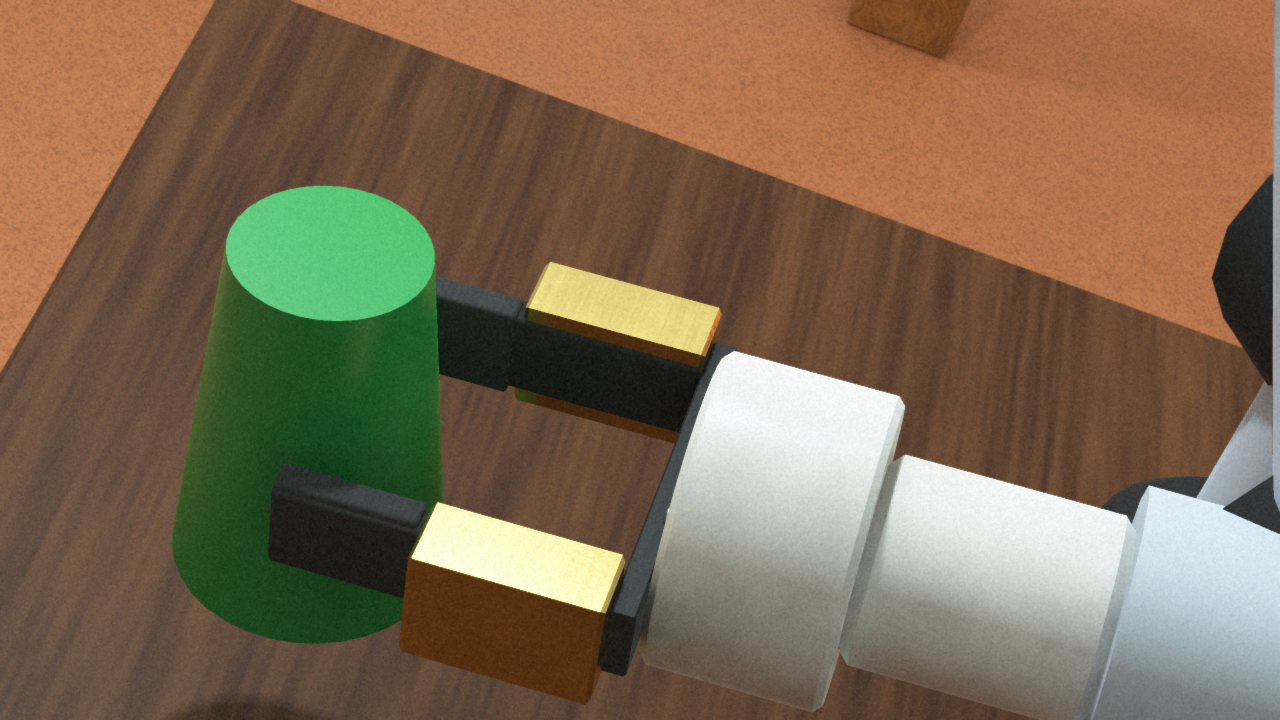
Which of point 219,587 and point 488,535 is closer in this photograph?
point 488,535

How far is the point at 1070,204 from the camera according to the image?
2.21m

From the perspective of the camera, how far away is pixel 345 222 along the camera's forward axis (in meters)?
0.66

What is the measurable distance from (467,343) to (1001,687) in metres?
0.15

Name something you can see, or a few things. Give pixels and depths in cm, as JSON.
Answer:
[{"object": "cup", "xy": [309, 400], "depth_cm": 64.6}]

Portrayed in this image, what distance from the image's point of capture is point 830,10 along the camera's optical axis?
2.32 metres

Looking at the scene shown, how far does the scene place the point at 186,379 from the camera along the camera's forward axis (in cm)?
84.1

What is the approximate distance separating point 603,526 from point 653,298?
16.0 centimetres

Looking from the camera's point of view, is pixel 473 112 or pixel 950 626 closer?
pixel 950 626

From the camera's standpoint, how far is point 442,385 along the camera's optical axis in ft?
2.86

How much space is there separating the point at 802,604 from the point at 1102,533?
0.07 meters

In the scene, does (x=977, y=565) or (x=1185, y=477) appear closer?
(x=977, y=565)

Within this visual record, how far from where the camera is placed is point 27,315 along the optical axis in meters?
1.77

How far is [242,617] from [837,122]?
155.3cm

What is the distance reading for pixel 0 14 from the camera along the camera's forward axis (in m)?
1.99

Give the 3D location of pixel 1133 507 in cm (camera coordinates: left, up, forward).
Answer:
(-14.6, -4.4, 87.2)

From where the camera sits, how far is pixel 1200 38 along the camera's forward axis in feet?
8.11

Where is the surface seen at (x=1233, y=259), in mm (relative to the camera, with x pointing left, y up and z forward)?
(-163, 28, 808)
